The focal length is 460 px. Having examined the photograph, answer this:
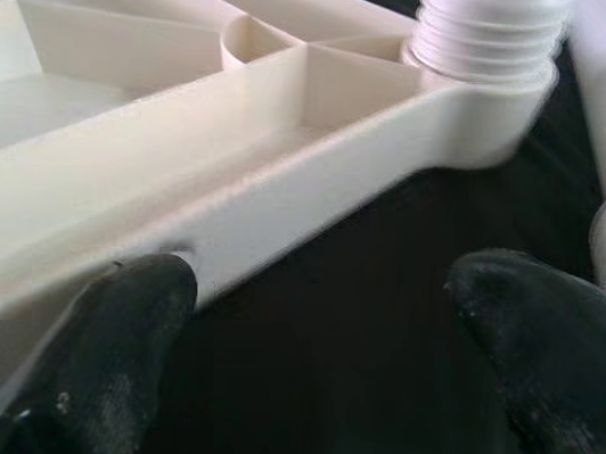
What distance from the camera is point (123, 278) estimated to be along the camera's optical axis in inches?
3.06

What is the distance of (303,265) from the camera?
0.474 feet

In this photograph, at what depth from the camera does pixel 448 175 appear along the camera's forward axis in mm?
189

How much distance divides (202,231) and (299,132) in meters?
0.10

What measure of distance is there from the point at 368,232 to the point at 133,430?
0.11m

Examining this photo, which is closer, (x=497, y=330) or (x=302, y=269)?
(x=497, y=330)

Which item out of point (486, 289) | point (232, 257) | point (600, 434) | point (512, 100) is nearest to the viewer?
point (600, 434)

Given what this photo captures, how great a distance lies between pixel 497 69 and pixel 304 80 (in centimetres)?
7.0

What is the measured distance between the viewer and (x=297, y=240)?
0.469 ft

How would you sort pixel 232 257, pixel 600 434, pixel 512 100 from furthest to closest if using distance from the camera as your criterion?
pixel 512 100
pixel 232 257
pixel 600 434

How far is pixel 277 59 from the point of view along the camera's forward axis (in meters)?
0.17

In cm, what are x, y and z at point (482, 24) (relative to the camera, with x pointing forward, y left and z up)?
(15.1, -5.8, 6.5)

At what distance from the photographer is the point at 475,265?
0.304ft

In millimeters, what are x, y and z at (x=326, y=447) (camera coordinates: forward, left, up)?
(103, -5, -49)

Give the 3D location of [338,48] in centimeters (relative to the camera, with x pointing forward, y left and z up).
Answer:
(17.8, -1.4, 6.8)

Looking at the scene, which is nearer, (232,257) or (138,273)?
(138,273)

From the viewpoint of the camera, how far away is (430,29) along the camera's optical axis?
0.16m

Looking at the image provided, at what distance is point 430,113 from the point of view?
0.510 ft

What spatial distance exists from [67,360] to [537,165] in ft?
0.65

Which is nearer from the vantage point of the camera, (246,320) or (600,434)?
(600,434)

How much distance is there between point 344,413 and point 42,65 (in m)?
0.21

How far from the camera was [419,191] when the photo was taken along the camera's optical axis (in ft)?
0.58
